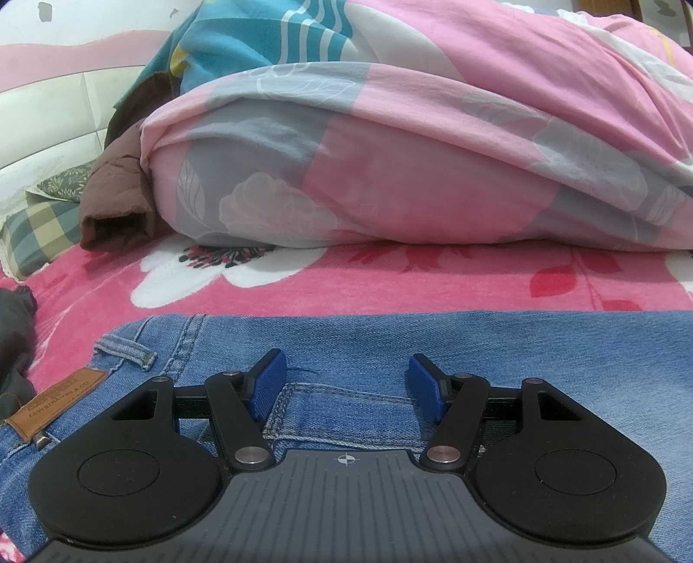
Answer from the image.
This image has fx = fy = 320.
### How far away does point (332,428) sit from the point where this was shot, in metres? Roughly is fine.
Approximately 0.12 metres.

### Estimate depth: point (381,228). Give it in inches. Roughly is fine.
Point (381,228) sits about 11 inches away.

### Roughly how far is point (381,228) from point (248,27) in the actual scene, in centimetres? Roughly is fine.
Best guess: 26 centimetres.

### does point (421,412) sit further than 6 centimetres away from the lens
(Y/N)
Y

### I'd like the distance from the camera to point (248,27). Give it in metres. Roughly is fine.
About 0.25 metres.

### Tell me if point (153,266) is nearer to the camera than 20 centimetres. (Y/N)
N

